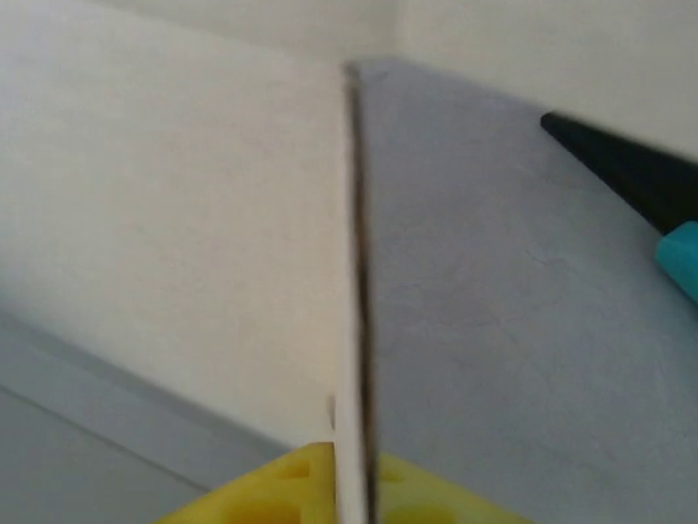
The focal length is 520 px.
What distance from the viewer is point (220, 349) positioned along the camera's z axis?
0.566 ft

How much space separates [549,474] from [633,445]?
30 mm

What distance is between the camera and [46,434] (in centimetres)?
16.8

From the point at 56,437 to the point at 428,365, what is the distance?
0.421ft

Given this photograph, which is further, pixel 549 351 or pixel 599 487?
pixel 549 351

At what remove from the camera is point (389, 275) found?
7.80 inches

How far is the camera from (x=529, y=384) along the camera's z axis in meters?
0.176

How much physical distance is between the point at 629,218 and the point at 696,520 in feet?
0.360

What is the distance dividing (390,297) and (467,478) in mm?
67

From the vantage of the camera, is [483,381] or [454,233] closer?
[483,381]

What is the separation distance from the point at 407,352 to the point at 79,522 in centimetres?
11.8

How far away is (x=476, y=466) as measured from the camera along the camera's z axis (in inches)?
6.38

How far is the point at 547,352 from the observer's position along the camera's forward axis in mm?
181

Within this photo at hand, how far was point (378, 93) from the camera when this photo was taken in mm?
249

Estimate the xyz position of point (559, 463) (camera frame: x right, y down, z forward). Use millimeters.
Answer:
(66, 63, 162)

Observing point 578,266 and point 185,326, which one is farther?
point 578,266

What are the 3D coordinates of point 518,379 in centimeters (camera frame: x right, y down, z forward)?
(5.8, 4.0, 17.7)

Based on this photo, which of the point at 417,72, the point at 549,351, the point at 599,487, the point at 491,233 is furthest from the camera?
the point at 417,72

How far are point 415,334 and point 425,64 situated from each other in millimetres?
141

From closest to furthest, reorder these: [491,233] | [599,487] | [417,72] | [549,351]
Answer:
1. [599,487]
2. [549,351]
3. [491,233]
4. [417,72]

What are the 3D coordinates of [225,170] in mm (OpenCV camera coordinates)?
(-50, -37, 211)

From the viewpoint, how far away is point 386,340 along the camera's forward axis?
0.605 feet

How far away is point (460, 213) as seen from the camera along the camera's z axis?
21.3 cm
